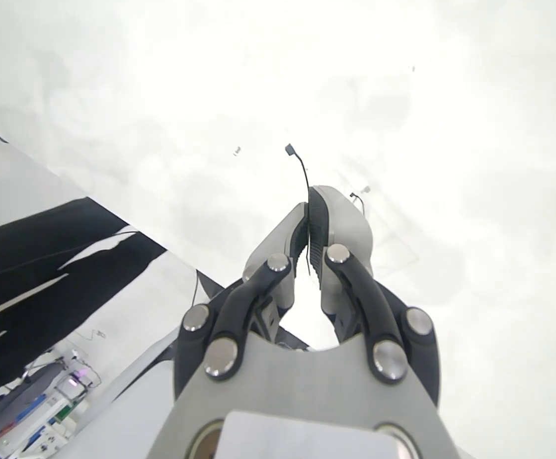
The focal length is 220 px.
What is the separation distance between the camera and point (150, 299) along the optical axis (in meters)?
2.109

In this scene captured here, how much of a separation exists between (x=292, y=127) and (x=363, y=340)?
17.1 cm

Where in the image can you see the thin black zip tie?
(302,168)

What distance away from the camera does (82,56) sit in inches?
10.12

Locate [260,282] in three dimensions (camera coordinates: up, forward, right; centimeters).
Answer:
(-1.8, 8.2, -0.5)

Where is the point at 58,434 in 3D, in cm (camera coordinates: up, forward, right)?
(-239.5, 334.9, -257.4)

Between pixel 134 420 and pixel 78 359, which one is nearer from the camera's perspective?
pixel 134 420

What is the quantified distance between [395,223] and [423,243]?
0.029m

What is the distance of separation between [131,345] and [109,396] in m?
2.755

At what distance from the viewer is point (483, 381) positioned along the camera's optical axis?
0.731ft

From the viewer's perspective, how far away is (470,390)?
236 millimetres

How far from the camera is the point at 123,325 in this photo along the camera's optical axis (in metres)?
2.612

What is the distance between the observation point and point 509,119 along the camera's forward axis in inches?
4.51

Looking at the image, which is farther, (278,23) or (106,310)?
(106,310)

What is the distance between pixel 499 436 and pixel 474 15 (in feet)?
1.345

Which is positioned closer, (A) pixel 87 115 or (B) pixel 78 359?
(A) pixel 87 115

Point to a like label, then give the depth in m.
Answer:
(300,445), 0.050 m

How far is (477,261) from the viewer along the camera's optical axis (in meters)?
0.167

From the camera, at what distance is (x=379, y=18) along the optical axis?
12.0cm
